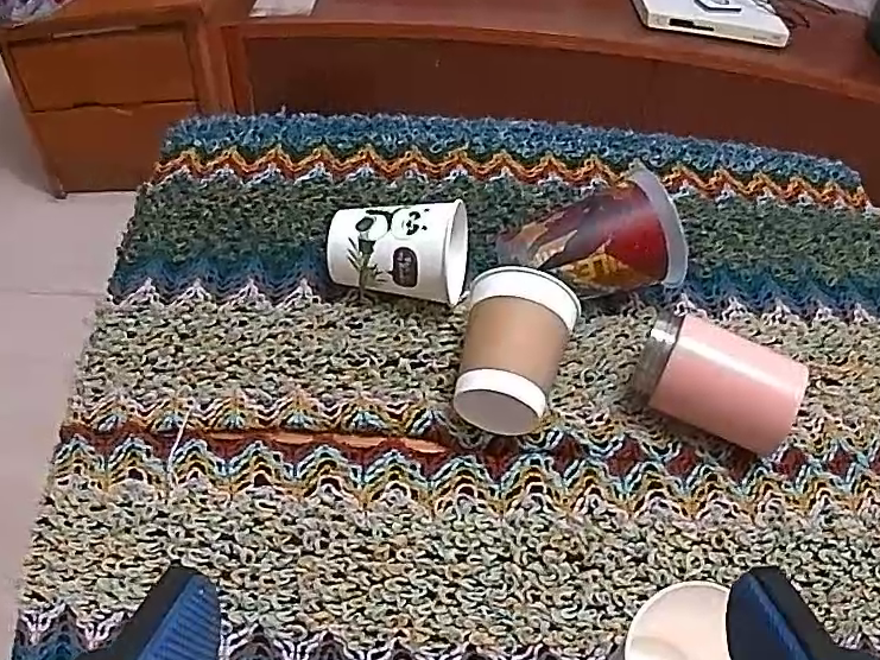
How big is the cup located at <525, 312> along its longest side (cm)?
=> 10.1 cm.
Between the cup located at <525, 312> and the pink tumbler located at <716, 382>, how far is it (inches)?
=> 4.9 in.
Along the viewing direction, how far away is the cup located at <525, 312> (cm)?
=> 43.4 cm.
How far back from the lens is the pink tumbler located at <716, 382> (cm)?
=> 42.9 cm.
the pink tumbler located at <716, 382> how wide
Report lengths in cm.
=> 6.2 cm.
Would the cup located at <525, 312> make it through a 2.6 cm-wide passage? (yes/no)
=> No.
